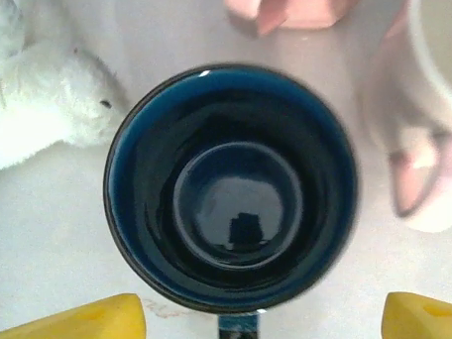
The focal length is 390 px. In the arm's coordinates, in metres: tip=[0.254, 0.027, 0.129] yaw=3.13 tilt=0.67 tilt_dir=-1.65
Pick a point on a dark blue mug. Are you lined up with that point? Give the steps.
Dark blue mug: at (233, 190)
Where the gripper would land if it went straight down: (258, 297)
Gap right in the image ≈ -0.010 m
Gap up in the image ≈ 0.047 m
Image right, in the arm's axes = (cos(yaw), sin(yaw)) = (cos(3.13), sin(3.13)) = (-1.000, 0.012)
Image up, in the arm's axes = (-sin(yaw), cos(yaw)) = (-0.012, -1.000)
Move = gap right * image right + gap up * image up = -0.010 * (-1.000, 0.012) + 0.047 * (-0.012, -1.000) = (0.009, -0.047) m
Target = tip + move = (0.254, 0.027) + (0.009, -0.047) = (0.263, -0.020) m
Length of the move = sqrt(0.009^2 + (-0.047)^2) = 0.048 m
Lined up (within 0.02 m)? 0.048 >= 0.02, so no
